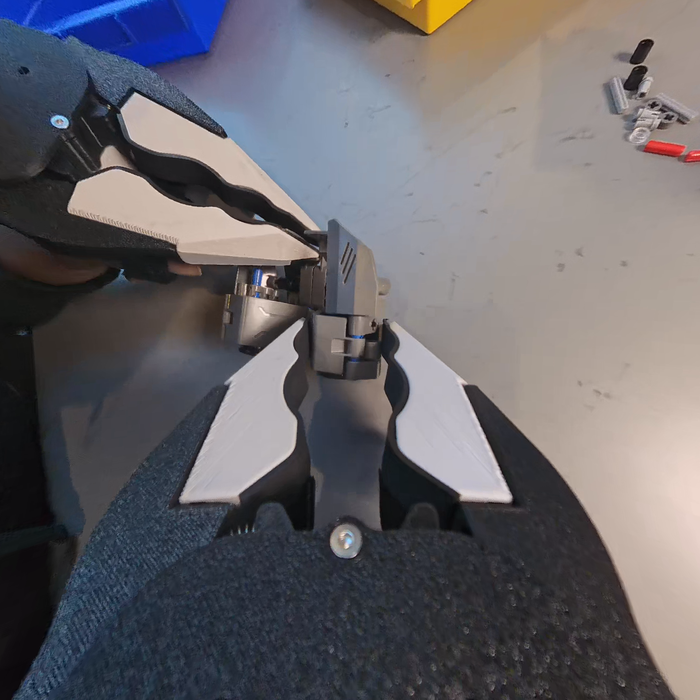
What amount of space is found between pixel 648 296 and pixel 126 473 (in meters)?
0.316

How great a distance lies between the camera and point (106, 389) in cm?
21.8

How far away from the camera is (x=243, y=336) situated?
140mm

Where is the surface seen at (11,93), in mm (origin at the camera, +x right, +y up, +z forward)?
(-130, 98, 113)

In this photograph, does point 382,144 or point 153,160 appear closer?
point 153,160

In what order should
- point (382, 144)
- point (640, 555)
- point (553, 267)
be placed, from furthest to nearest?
point (382, 144) > point (553, 267) > point (640, 555)

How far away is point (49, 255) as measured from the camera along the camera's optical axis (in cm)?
16.1

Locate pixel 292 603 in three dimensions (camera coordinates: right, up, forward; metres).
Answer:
(-0.009, -0.038, 0.044)

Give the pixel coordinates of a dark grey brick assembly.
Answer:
[350,265]

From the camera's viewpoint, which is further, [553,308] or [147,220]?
[553,308]

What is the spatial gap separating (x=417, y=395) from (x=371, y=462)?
0.082 meters

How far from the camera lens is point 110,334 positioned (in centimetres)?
23.1

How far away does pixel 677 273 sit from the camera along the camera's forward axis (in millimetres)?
141

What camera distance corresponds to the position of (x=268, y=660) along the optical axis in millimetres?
39

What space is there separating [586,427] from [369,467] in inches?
4.09

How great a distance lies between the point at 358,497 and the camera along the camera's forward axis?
153 millimetres

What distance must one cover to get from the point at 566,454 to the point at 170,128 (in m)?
0.231

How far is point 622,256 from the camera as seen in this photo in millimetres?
149
